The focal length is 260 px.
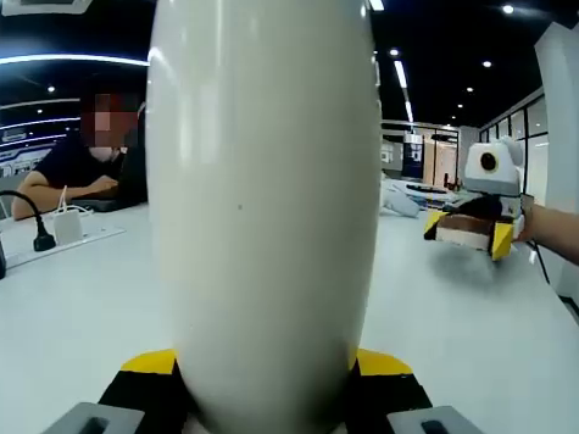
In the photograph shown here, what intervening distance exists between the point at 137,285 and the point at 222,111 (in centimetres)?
17.5

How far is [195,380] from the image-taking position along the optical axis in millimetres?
63

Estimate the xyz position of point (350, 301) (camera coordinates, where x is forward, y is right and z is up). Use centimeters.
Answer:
(6.3, 1.6, -2.2)

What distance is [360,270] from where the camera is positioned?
0.06m

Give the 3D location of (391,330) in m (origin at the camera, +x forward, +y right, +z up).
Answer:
(0.126, 0.058, -0.063)

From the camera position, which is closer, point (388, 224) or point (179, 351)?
point (179, 351)

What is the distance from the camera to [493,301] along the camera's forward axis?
0.449 feet

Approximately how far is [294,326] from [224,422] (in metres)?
0.05

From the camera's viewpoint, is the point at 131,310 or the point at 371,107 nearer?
the point at 371,107

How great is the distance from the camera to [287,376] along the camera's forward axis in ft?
0.19

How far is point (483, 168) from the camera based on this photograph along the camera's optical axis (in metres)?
0.25

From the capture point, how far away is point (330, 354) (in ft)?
0.20

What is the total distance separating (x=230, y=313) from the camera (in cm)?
5.4

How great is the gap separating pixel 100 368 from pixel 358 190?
132 mm

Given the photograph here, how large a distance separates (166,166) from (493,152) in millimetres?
341

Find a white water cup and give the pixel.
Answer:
[265, 173]

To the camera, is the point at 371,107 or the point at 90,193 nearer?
the point at 371,107

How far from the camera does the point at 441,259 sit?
23.6 cm
